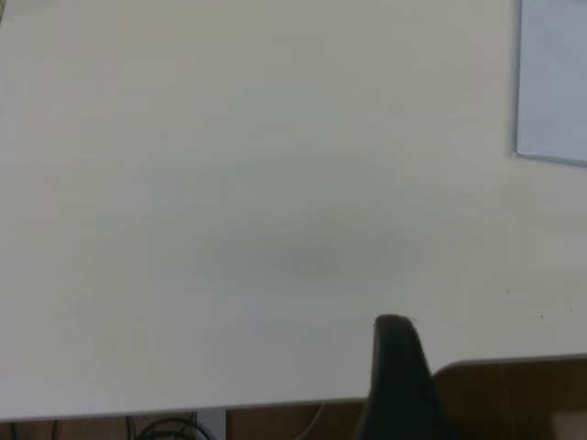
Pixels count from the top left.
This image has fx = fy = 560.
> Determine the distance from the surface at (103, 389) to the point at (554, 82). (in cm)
It's about 51 cm.
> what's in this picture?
a mostly bare white tabletop seen from above, with a dark gripper finger poking in at the bottom and a flat pale grey object at the right edge.
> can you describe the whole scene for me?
the view looks down on a plain white table that's nearly empty, with a flat light grey thing partly visible at the upper right. a black gripper finger sticks up from the bottom edge. past the table's near edge there's a brown area and some dark and pale cables.
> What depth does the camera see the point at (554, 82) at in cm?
Estimated at 57 cm.
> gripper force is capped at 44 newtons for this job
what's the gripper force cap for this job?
44 newtons
